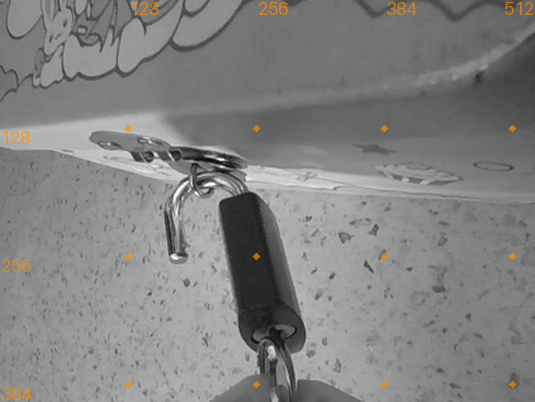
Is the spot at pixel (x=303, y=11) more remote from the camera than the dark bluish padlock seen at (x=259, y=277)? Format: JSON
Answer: {"estimate": false}
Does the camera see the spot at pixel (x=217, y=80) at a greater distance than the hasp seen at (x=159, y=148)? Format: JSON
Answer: {"estimate": false}
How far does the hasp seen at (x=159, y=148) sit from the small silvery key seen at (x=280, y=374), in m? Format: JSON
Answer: {"estimate_m": 0.052}
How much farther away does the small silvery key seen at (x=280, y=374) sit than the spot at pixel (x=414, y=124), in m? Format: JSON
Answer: {"estimate_m": 0.024}
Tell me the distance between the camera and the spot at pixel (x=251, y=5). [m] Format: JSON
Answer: {"estimate_m": 0.071}
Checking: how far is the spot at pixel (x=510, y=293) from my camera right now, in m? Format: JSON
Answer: {"estimate_m": 0.108}
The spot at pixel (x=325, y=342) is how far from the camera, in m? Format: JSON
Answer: {"estimate_m": 0.138}
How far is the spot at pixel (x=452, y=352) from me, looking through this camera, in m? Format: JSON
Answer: {"estimate_m": 0.114}
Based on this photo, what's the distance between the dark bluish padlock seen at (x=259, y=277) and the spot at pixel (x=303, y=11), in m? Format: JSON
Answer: {"estimate_m": 0.045}
